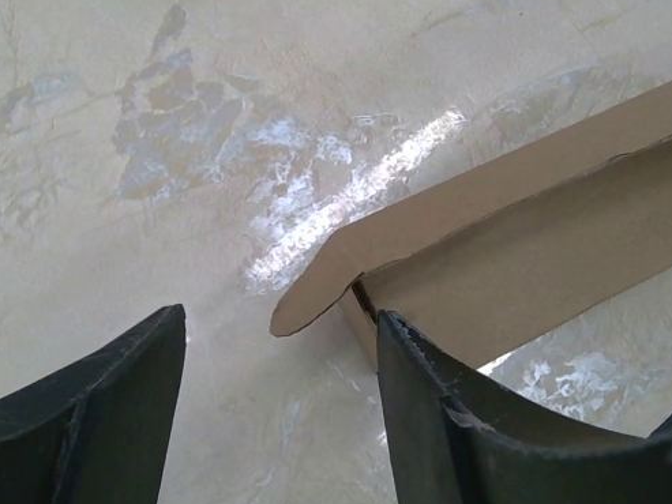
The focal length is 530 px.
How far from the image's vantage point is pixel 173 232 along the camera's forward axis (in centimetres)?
27.6

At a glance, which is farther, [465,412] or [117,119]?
[117,119]

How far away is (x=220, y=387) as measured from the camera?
26.7 cm

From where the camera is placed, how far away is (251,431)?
0.264 meters

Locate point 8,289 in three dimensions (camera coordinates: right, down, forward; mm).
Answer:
(-172, 20, 269)

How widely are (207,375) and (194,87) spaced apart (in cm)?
15.5

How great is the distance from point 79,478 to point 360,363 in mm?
201

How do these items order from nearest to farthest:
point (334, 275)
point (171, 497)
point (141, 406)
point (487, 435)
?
point (487, 435)
point (141, 406)
point (334, 275)
point (171, 497)

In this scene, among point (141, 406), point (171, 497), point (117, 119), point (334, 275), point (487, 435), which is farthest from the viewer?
point (117, 119)

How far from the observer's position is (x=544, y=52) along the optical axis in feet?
0.979

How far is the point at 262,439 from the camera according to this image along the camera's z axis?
0.866 feet

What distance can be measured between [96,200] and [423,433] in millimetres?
241

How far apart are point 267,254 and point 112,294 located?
83 millimetres

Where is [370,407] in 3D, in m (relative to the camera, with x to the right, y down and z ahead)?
(0.017, 0.077, 0.268)

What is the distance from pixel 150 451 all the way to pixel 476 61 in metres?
0.264

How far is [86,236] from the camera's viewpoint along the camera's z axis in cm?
27.4

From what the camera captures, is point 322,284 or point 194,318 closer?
point 322,284

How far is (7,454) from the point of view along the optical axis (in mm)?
58

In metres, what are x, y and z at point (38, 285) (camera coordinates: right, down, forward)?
(-0.156, 0.018, 0.270)

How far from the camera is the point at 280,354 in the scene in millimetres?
270

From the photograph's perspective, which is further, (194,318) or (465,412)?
(194,318)

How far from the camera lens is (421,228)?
179mm

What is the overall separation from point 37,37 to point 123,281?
0.152 m
